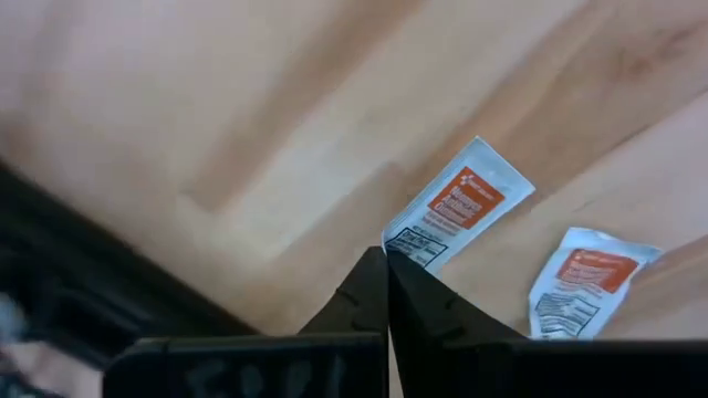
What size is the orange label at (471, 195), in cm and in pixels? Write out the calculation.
Actual span: about 1.6 cm
Endpoints: (448, 219), (485, 182)
Apparent span = sqrt((485 - 448)^2 + (219 - 182)^2) = 52 px
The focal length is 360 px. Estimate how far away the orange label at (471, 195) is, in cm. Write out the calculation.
Distance from the camera = focal length * actual span / apparent span = 360 * 1.6 / 52 = 11.1 cm
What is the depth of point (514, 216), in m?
0.13
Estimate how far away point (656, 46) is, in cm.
9.4
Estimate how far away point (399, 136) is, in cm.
12.1
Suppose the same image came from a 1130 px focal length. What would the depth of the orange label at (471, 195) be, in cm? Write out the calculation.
Distance from the camera = focal length * actual span / apparent span = 1130 * 1.6 / 52 = 34.8 cm
